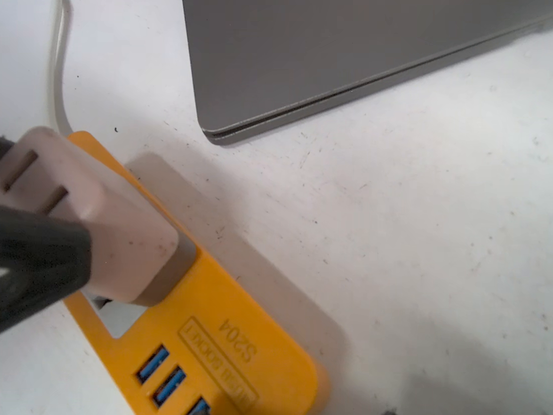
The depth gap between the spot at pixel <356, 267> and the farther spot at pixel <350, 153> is 0.9 inches.
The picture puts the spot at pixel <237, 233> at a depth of 6.0 inches.
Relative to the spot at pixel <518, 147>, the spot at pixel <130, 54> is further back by 3.5 inches.
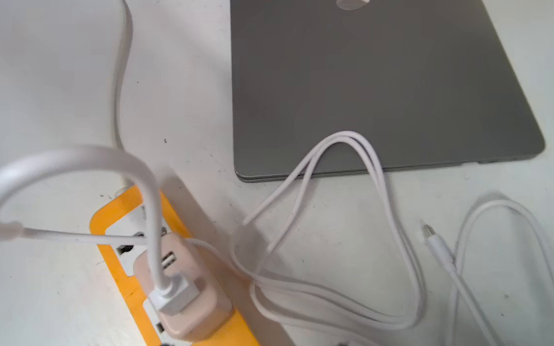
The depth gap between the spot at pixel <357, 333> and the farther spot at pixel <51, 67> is 3.1 inches.
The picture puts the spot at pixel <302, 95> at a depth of 10.2 inches.
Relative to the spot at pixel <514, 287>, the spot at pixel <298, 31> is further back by 2.8 inches.
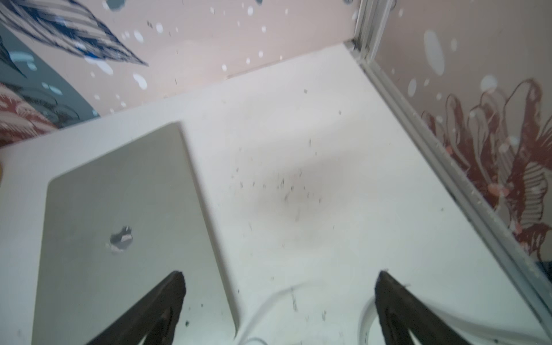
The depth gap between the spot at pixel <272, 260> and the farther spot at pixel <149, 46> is 4.8 inches.
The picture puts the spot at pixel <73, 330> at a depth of 8.3 inches.
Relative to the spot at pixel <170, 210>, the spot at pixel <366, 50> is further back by 6.2 inches.
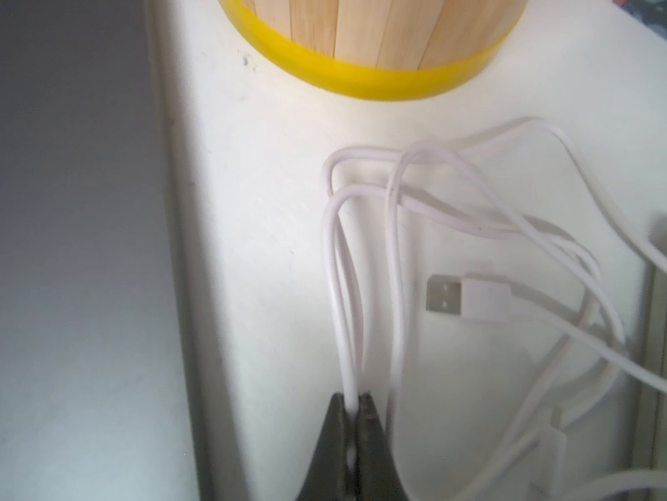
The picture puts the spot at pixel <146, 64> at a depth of 4.4 inches.
